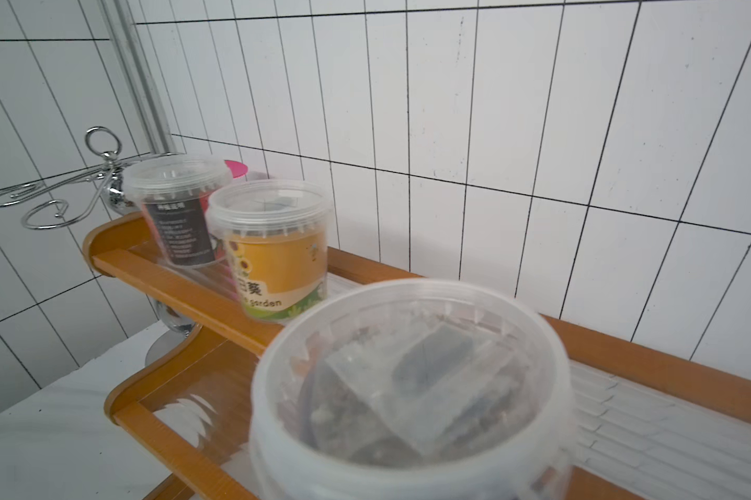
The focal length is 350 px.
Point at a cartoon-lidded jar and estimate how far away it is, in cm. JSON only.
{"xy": [268, 217], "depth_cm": 18.3}
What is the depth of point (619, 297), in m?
0.389
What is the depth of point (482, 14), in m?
0.331
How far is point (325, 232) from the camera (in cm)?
21.4
